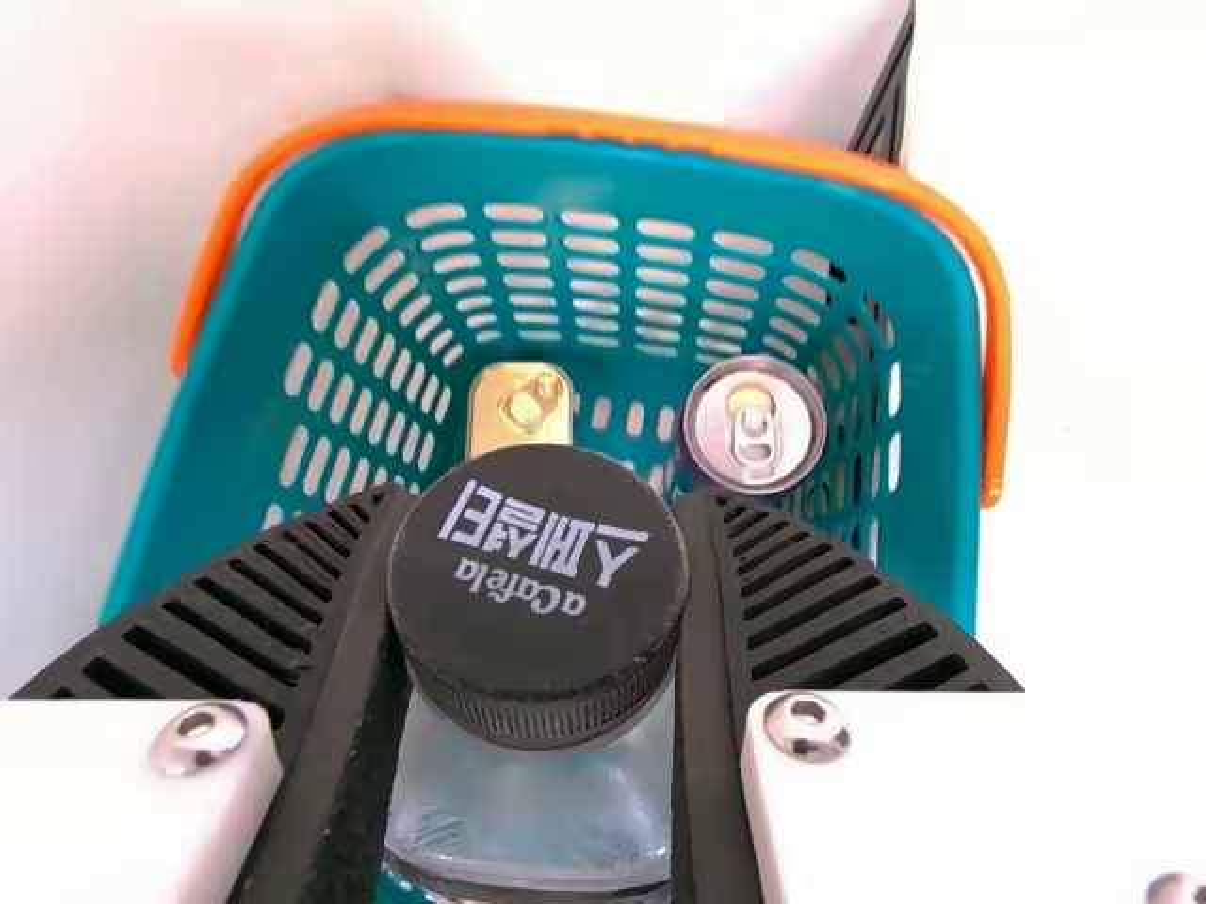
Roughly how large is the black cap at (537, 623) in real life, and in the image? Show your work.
Real size: about 4.1 cm
Edges: (537, 445), (537, 748)
Apparent size = 748 - 445 = 303 px
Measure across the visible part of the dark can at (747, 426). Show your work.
Real size: about 5.6 cm
Edges: (678, 425), (825, 429)
Apparent size = sqrt((825 - 678)^2 + (429 - 425)^2) = 147 px
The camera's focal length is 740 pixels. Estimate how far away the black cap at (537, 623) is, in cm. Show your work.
Depth = focal length * real size / apparent size = 740 * 4.1 / 303 = 10.0 cm
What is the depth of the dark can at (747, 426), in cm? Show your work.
Depth = focal length * real size / apparent size = 740 * 5.6 / 147 = 28.2 cm
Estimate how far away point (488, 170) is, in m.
0.30
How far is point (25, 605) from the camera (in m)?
0.29
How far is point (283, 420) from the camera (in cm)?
28.6
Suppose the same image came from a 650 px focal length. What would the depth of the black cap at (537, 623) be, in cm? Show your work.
Depth = focal length * real size / apparent size = 650 * 4.1 / 303 = 8.8 cm
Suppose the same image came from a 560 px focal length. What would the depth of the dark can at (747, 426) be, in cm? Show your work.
Depth = focal length * real size / apparent size = 560 * 5.6 / 147 = 21.3 cm
